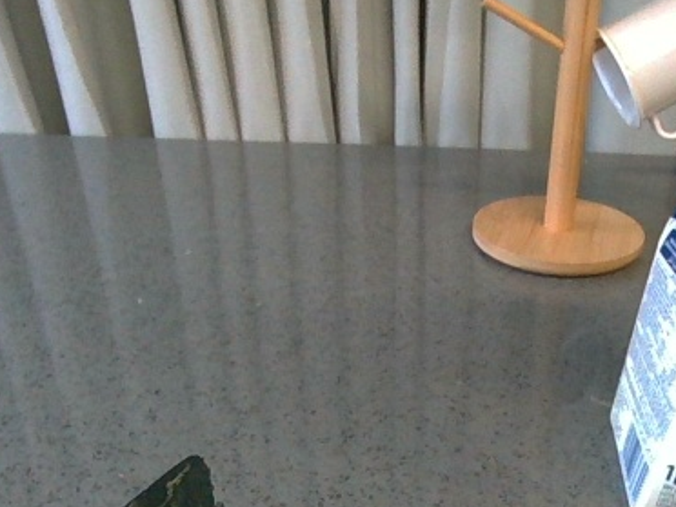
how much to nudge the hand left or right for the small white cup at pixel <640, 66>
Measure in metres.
Roughly 0.117 metres right.
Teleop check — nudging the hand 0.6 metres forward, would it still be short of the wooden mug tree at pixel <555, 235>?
no
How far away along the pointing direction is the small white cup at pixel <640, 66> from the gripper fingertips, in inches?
Looks like 15.4 inches.
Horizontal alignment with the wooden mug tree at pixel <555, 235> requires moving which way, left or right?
I'm going with right.
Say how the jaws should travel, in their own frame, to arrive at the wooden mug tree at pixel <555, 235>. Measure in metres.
Move the gripper 0.075 metres right, 0.144 metres down and 0.407 metres forward.
